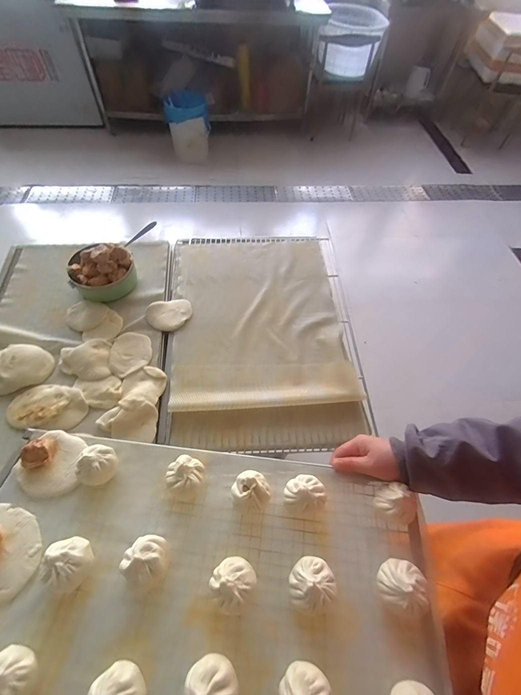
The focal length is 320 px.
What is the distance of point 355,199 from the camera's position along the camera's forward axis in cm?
249.0

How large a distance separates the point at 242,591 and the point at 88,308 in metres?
0.640

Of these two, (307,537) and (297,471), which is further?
(297,471)

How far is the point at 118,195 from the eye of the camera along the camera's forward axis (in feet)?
7.452

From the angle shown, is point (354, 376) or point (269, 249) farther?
point (269, 249)

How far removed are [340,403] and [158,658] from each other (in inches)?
17.80

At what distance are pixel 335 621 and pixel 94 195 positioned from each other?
270.4 centimetres

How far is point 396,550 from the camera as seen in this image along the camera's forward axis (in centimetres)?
41.0

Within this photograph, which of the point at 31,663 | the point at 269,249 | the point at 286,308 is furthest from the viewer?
the point at 269,249

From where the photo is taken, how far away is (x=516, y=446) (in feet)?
1.212

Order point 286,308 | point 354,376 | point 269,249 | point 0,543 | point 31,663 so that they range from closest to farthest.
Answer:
point 31,663 < point 0,543 < point 354,376 < point 286,308 < point 269,249

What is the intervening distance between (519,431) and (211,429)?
0.463 metres

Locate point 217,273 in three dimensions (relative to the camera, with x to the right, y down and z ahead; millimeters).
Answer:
(-110, -191, 811)

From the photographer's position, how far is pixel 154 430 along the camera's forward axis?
59.1 centimetres

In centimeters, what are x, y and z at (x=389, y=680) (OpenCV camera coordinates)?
(13.7, 35.2, 33.4)

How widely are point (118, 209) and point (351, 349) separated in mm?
2312

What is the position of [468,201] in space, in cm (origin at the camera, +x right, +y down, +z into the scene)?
(152.5, -107.4, 231.7)

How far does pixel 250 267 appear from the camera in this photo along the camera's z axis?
82.5 cm

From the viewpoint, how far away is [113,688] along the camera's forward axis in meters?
0.297

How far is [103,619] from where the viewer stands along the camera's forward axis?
0.359 m

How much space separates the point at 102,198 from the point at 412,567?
105.03 inches

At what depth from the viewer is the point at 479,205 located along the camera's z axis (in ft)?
7.530

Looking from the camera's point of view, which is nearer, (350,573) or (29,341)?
(350,573)
